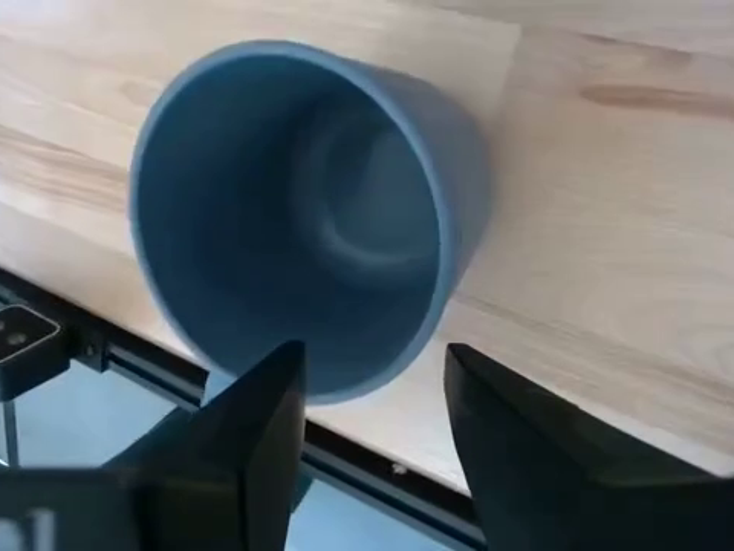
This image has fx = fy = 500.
### If I'm looking through this camera, how far away is pixel (366, 381)? I need it in centimeters.
approximately 12.0 centimetres

### From pixel (490, 71), how far is pixel (600, 199)? I need it in centimeters.
approximately 5.7 centimetres

### Could you tell me how far apart pixel (43, 77) and pixel (28, 305) really are? I need it in centimeters.
approximately 13.4 centimetres

### Can you tell how far pixel (305, 302) is from the camera? I need it in centimeters.
approximately 17.5 centimetres

